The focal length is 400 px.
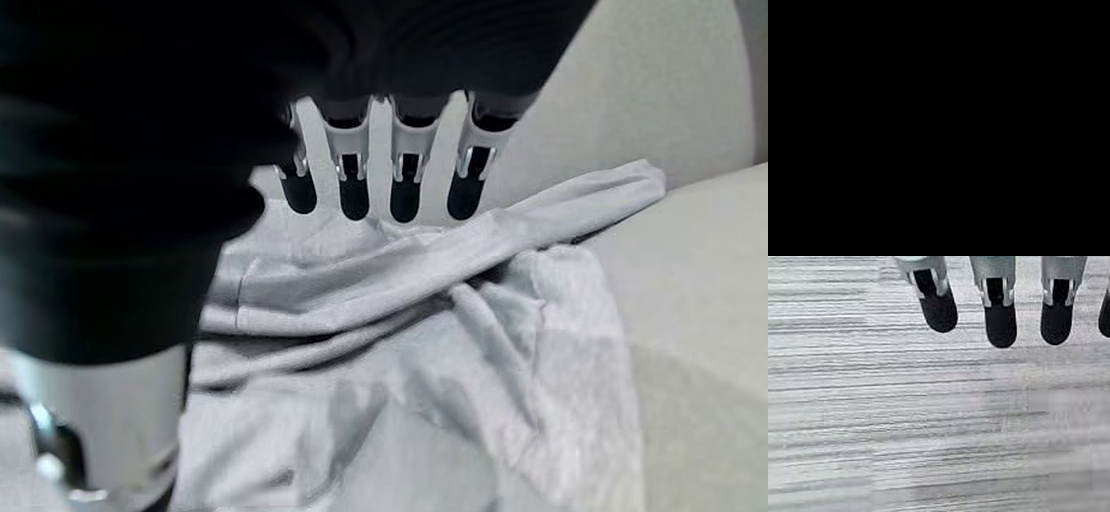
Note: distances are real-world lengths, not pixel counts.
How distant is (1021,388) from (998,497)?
175 mm

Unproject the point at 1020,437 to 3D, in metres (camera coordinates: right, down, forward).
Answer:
(0.125, 0.083, 0.605)

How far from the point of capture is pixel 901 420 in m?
0.63

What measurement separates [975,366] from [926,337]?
9.5cm

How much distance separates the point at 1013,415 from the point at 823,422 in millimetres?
286

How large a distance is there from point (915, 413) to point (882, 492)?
0.409 feet

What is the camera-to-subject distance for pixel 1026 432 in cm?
60.7

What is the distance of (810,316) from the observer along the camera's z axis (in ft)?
2.34

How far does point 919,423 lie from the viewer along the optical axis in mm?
627

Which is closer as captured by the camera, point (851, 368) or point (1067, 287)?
point (1067, 287)

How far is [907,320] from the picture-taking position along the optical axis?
69.8cm

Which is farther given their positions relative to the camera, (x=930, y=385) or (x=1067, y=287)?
(x=930, y=385)

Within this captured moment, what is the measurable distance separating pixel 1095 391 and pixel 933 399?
10.39 inches

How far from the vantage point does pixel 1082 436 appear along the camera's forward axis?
59.7cm

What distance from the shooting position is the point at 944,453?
0.61 metres

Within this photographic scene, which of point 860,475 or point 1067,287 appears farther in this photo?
point 860,475

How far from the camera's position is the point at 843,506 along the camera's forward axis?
1.950 ft

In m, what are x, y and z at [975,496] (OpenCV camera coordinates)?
(0.053, 0.164, 0.579)

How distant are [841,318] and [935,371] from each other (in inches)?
7.18

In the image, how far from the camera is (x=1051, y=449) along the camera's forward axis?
59.4 centimetres

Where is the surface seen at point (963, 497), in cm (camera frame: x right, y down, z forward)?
(3.6, 16.5, 58.0)
